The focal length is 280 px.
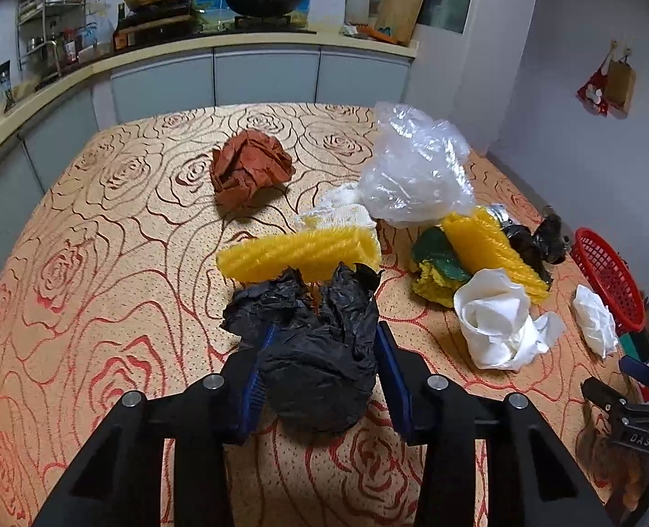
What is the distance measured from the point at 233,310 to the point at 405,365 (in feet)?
0.222

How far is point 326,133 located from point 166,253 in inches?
10.12

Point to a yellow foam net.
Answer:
(301,252)

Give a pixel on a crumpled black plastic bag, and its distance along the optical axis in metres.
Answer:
[318,355], 0.087 metres

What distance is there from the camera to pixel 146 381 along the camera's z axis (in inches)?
4.87

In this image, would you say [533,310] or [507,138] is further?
[507,138]

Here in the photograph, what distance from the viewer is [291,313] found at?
0.100 m

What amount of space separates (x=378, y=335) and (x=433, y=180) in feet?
0.288

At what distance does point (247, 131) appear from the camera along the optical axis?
0.757 feet

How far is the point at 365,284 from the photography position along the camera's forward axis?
10.7cm

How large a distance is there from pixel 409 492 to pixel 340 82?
3.614 feet

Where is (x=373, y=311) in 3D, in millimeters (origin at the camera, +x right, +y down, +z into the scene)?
(19, 18, 105)

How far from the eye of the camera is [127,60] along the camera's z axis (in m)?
0.538

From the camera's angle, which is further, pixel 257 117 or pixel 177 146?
pixel 257 117

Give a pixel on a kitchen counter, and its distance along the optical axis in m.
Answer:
(230, 40), 0.640 m

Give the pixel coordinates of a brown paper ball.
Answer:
(250,169)

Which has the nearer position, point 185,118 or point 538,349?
point 538,349

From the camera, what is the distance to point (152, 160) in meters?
0.268

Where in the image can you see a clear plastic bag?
(414, 177)

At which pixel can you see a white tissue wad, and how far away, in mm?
(500, 323), 122 mm

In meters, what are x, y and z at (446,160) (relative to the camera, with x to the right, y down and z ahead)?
(0.063, -0.053, 0.128)

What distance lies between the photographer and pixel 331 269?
0.110 meters

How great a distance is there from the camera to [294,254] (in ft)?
0.354
